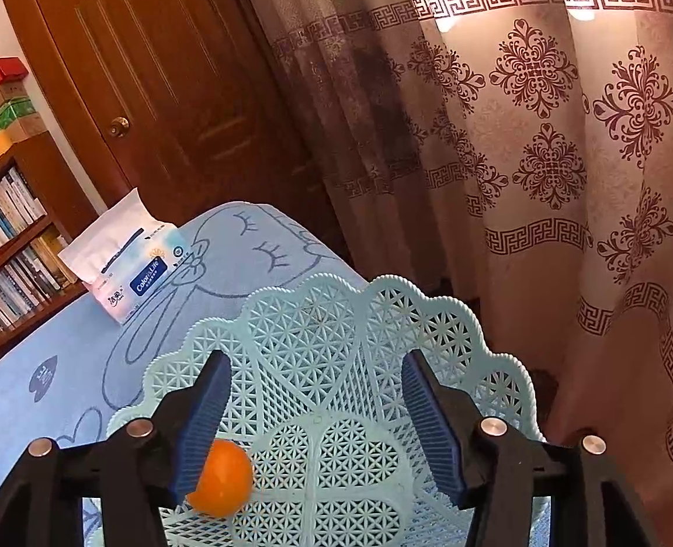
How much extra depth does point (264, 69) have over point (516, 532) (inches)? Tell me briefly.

Estimated 39.4 in.

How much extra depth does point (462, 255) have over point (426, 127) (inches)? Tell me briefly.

Estimated 6.9 in.

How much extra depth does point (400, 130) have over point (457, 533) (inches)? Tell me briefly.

Estimated 27.1 in.

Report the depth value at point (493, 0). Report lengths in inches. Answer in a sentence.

The camera is 13.4 in from point (493, 0).

